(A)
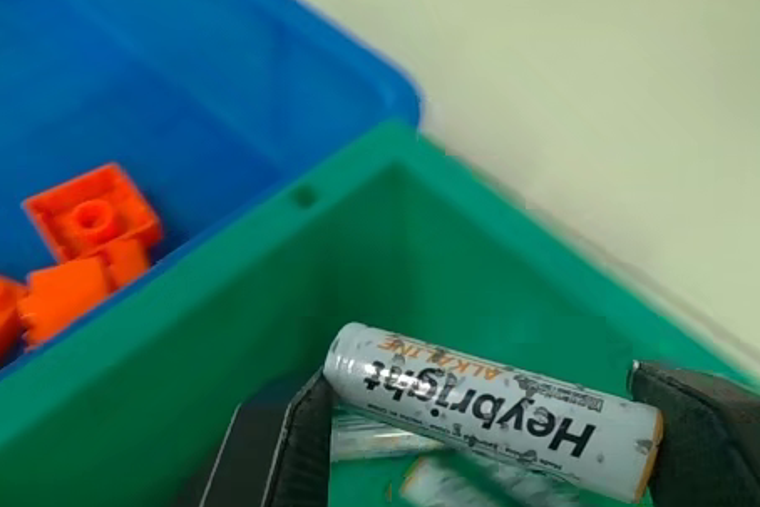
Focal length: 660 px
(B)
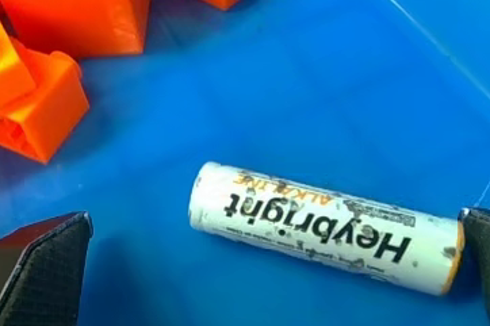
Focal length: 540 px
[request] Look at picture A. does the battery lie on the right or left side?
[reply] Right.
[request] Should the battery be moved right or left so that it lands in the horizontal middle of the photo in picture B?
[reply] Left.
